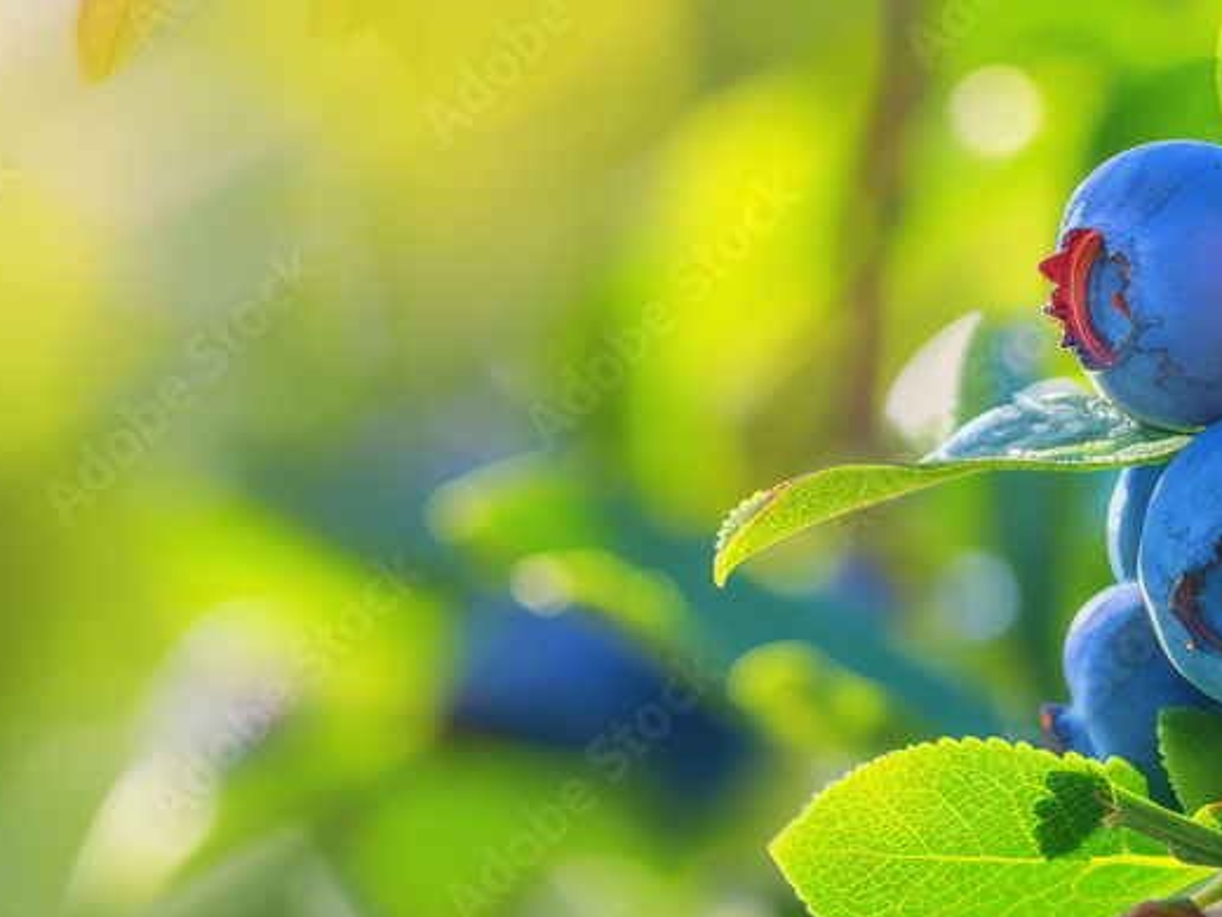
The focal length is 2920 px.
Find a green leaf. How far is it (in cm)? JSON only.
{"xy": [962, 457], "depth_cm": 14.5}
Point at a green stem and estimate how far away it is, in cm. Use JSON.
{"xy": [1180, 833], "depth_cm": 14.6}
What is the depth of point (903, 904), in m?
0.15
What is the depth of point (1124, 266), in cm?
14.3
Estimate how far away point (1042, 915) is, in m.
0.15
